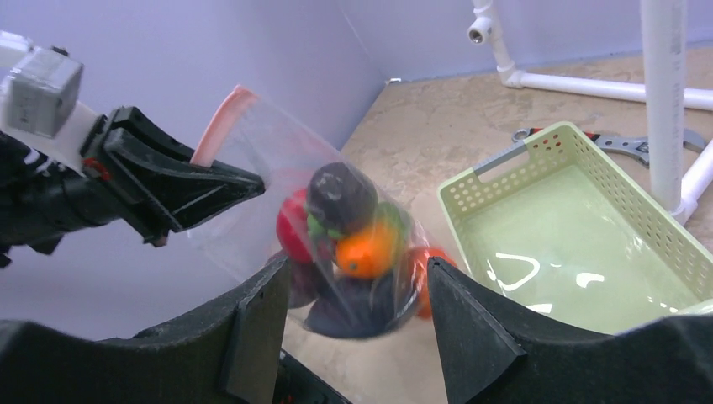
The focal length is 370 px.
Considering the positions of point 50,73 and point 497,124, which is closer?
point 50,73

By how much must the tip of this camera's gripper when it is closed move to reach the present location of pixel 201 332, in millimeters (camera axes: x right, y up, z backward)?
(-31, 1, 75)

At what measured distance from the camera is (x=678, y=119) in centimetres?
31.4

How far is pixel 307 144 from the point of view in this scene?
0.321 metres

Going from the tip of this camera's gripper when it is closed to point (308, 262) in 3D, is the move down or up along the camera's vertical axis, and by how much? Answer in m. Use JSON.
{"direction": "down", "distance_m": 0.027}

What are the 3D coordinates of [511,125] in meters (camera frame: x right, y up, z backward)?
(0.273, 0.149, -0.670)

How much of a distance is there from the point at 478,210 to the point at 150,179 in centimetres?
47.1

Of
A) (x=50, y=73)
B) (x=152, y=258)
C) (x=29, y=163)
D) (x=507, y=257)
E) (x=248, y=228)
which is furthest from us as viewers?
(x=152, y=258)

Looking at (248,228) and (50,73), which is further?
(248,228)

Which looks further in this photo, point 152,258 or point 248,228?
point 152,258

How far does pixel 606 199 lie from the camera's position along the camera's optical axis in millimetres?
492

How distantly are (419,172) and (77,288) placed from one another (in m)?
0.656

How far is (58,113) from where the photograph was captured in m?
0.226

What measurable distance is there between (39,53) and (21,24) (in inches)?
19.05

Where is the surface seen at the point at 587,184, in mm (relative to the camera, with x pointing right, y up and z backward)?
(321, 32, -519)

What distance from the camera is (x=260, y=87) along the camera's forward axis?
0.811 meters

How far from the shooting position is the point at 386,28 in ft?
2.951

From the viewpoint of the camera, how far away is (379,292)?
0.341m

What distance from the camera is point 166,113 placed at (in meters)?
0.690

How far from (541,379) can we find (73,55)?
2.555 feet

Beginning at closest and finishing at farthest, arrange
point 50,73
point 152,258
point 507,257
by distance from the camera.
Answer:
point 50,73
point 507,257
point 152,258

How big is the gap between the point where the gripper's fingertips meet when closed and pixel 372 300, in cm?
20.6

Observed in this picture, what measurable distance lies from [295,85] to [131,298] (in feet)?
1.874

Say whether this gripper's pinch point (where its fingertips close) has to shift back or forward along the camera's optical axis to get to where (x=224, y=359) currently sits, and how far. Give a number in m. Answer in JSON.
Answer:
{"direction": "back", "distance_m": 0.070}

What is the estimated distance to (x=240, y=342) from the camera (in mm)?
87

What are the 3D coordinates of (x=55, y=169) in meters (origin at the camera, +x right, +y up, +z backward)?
(-0.235, 0.028, -0.276)

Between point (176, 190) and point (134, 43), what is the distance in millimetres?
506
